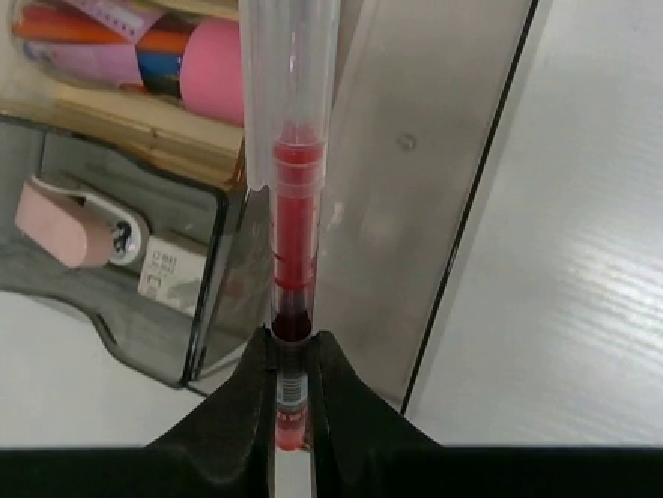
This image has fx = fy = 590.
### Tell me by how much pixel (191, 403) is farther from the camera than pixel (611, 115).
about 6.6 cm

### Pixel (2, 133) or pixel (570, 115), farther from camera?
pixel (2, 133)

### Of the two, pixel (60, 400) and pixel (402, 346), which one is farther back?
pixel (60, 400)

### depth of pixel (18, 378)
about 33.0 cm

### What's the straight distance from pixel (611, 115) over to pixel (2, 133)?
about 27.8 cm

